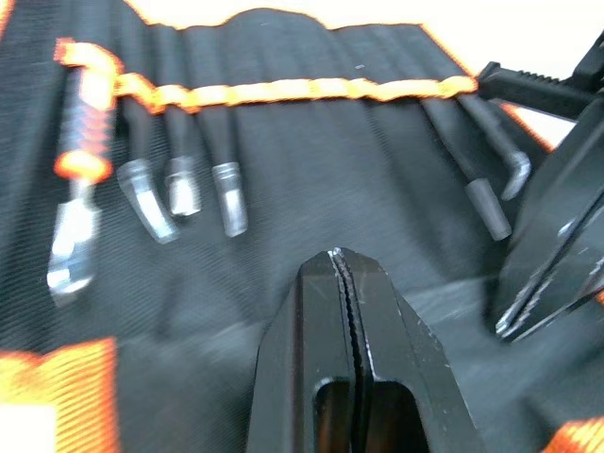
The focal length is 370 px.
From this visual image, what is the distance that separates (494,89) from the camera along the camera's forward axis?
13.5cm

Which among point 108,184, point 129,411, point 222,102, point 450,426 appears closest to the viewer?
point 450,426

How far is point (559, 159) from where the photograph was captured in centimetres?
9.9

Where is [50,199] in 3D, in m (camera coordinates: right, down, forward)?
(-0.063, -0.006, 0.092)

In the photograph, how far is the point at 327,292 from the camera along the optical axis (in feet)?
0.237

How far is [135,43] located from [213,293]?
10.5 centimetres

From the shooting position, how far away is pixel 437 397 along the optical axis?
0.056 metres

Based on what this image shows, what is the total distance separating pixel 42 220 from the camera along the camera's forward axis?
0.089 meters

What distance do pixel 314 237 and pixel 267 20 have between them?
12.0cm

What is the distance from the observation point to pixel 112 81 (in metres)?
0.121

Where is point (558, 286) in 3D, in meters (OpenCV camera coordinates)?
(0.062, 0.015, 0.089)

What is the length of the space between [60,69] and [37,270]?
0.067 metres

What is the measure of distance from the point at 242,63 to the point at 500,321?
12.8cm

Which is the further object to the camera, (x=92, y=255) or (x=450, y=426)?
(x=92, y=255)

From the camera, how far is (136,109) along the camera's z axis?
0.400 feet

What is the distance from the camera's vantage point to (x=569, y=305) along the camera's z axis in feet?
0.292

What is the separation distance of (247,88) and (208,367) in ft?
0.332

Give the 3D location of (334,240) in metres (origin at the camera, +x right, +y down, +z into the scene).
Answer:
(0.009, 0.004, 0.107)

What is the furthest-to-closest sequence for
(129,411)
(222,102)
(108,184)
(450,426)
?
(222,102) → (108,184) → (129,411) → (450,426)

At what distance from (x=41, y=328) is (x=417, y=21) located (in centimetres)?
21.2

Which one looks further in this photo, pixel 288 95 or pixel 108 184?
pixel 288 95

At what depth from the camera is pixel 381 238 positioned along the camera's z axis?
0.110 meters

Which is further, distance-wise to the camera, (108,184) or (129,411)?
(108,184)
